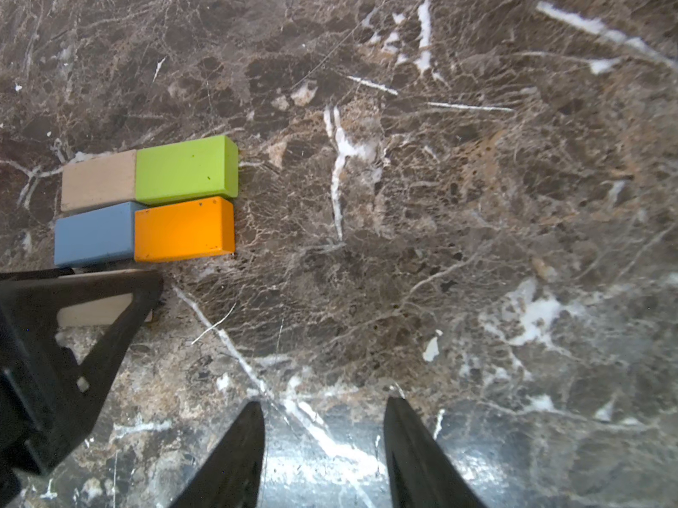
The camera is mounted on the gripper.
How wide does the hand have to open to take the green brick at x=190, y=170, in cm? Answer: It measures about 3.2 cm.
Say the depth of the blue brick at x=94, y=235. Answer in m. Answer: 0.174 m, roughly.
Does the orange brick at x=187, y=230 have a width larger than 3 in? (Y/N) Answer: N.
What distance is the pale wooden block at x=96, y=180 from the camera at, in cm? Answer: 17.9 cm or so.
